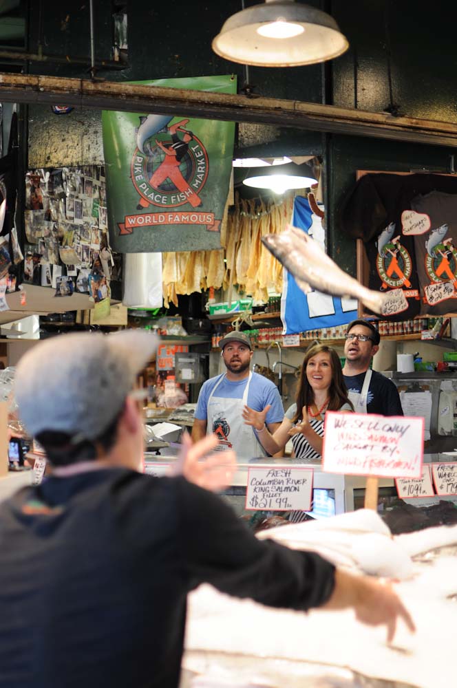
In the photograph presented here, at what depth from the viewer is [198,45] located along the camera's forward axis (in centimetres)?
466

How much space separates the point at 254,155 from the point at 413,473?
3.07 m

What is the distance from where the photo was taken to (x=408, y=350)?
834 centimetres

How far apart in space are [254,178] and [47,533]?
433cm

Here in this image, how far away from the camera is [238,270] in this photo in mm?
6496

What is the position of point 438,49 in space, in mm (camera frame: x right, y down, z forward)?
(1383, -1941, 5086)

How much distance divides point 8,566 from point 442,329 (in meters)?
6.46

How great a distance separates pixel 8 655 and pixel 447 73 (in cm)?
484

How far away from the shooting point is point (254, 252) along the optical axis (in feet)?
21.3

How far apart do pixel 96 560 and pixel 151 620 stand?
0.14 meters

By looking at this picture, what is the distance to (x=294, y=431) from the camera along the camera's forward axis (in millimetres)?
3615

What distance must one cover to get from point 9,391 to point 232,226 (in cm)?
301

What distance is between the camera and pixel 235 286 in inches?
367

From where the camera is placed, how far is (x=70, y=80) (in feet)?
12.1

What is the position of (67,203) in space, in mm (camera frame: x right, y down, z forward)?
(-1037, -904, 4977)

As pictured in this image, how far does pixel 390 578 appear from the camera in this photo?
80.7 inches

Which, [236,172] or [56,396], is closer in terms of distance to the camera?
[56,396]

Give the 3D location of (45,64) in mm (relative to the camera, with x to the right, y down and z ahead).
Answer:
(-1106, -1694, 4668)

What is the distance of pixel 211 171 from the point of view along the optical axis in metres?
4.55

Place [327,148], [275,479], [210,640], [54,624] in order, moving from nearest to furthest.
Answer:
[54,624] → [210,640] → [275,479] → [327,148]

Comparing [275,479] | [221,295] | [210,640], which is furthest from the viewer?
[221,295]

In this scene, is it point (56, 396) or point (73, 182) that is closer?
point (56, 396)

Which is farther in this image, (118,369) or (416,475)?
(416,475)
